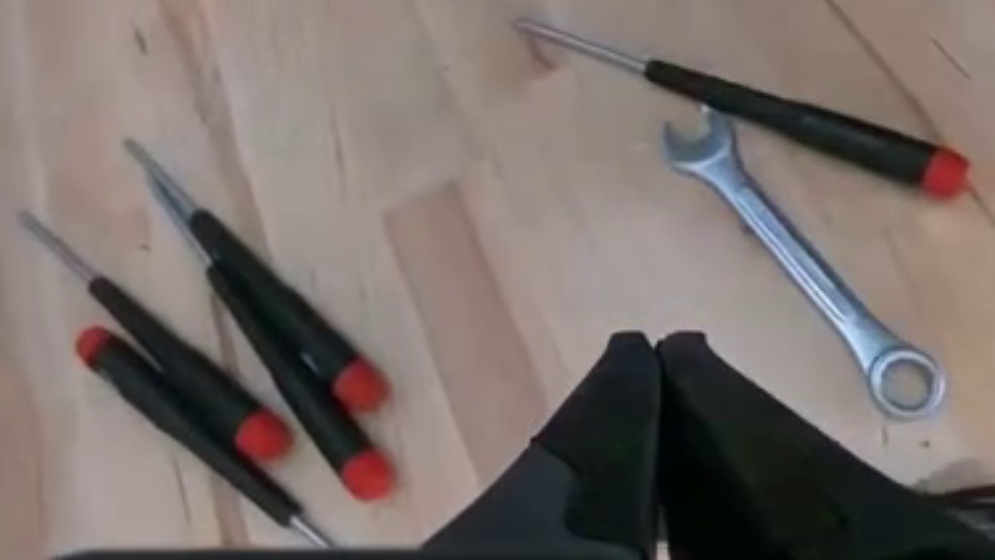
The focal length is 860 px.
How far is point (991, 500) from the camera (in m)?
0.23
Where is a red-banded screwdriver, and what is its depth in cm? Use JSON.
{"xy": [315, 365], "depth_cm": 28.0}
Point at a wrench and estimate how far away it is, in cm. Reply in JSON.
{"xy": [703, 157], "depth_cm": 28.6}
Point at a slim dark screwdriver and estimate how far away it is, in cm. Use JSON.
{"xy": [109, 355], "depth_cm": 29.9}
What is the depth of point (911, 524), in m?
0.06
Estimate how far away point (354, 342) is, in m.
0.29
